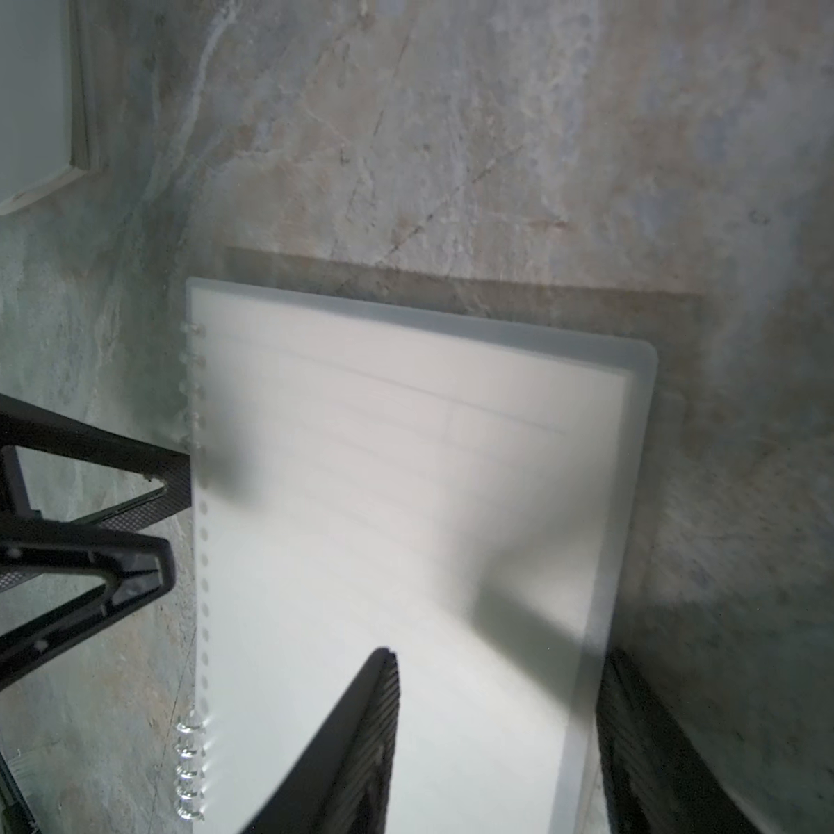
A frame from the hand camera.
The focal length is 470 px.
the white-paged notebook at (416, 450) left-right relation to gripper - Left.
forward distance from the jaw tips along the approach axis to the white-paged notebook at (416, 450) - 0.039 m.
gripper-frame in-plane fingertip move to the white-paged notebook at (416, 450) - 0.019 m to the left, 0.027 m up.
